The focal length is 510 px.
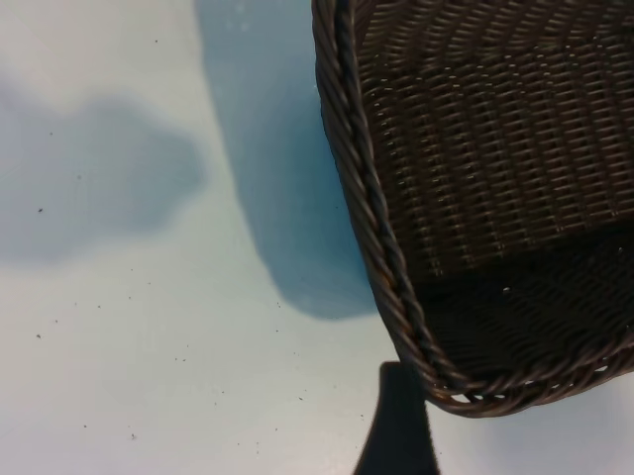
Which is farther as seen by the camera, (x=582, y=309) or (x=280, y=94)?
(x=280, y=94)

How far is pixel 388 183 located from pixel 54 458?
0.239 m

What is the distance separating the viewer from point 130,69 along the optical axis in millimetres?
306

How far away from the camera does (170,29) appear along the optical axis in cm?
31.7

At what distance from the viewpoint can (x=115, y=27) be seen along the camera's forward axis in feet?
1.008

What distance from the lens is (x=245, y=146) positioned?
12.55 inches

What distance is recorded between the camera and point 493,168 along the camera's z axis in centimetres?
34.1

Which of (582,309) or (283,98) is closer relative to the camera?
(582,309)

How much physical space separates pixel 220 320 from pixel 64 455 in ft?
0.337

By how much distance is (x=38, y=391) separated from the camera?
0.269m

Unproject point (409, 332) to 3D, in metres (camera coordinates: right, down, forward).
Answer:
(0.037, 0.046, 0.220)

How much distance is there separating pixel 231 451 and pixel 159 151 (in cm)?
17.7

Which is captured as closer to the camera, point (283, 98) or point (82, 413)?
point (82, 413)

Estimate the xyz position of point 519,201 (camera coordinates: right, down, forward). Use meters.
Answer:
(0.130, -0.015, 0.342)

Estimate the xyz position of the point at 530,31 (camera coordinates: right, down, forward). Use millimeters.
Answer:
(135, -126, 338)

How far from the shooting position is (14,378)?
0.875 ft

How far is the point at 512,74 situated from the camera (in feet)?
1.147

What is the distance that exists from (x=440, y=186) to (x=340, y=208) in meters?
0.066

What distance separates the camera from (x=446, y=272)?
32.5 cm

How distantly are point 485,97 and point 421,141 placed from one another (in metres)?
0.057
